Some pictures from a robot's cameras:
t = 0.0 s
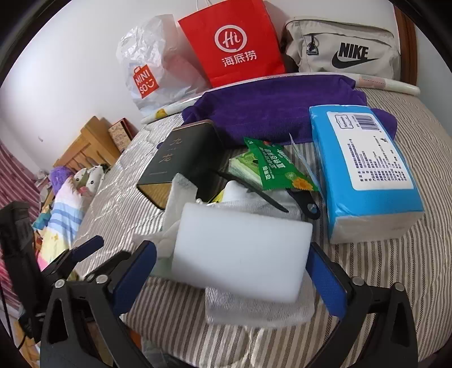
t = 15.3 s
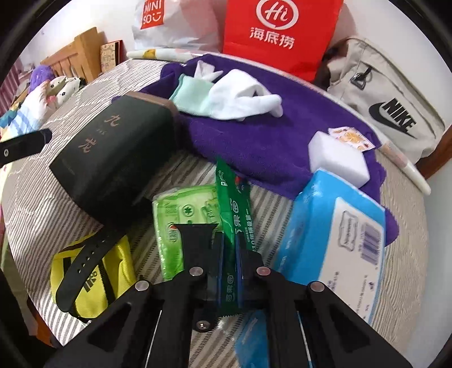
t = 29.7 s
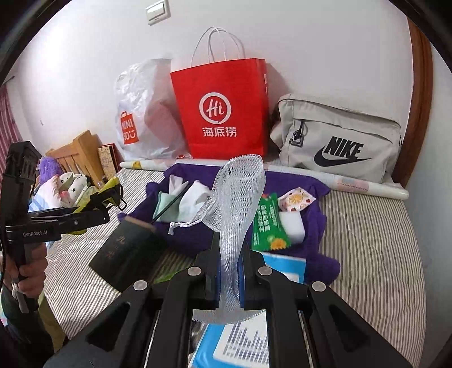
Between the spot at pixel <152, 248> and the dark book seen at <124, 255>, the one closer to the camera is the dark book seen at <124, 255>.
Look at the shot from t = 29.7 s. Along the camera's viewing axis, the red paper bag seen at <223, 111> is 39 cm out.
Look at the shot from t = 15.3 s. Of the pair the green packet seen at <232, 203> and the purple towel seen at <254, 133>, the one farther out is the purple towel.
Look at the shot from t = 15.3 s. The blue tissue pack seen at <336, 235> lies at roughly 10 cm from the camera.
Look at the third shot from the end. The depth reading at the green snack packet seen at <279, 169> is 16 cm.
